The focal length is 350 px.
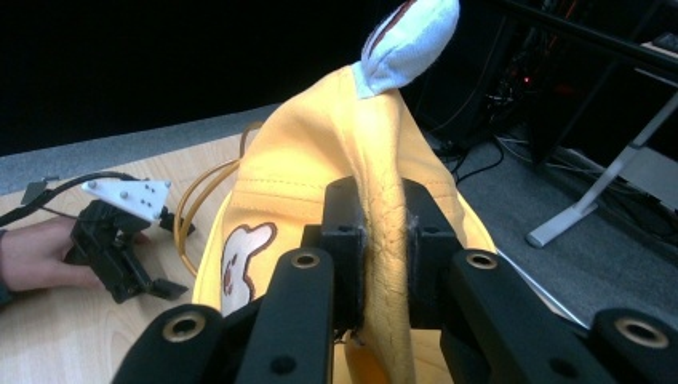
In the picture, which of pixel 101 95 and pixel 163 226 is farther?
pixel 101 95

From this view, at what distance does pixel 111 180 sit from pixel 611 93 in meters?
2.15

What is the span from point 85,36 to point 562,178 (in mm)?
2111

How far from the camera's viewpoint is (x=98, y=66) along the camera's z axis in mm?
1204

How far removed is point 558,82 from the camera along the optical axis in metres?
1.62

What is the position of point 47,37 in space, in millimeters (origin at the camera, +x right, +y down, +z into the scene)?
(-905, -479, 1074)

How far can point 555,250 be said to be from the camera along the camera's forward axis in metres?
1.39

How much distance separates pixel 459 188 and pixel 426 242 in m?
1.62

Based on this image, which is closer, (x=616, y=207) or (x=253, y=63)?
(x=253, y=63)

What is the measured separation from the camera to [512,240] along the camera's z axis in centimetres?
139.6

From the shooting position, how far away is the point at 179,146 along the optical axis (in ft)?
4.80

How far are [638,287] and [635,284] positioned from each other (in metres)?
0.01

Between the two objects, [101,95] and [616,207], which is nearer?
[101,95]

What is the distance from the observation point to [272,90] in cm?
168.7

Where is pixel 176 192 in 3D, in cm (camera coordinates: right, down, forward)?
(-24.7, 0.2, 53.1)

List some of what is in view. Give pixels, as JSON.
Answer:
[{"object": "blue ear", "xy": [408, 40]}]

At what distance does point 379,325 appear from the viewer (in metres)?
0.08

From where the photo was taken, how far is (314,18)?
1556 mm
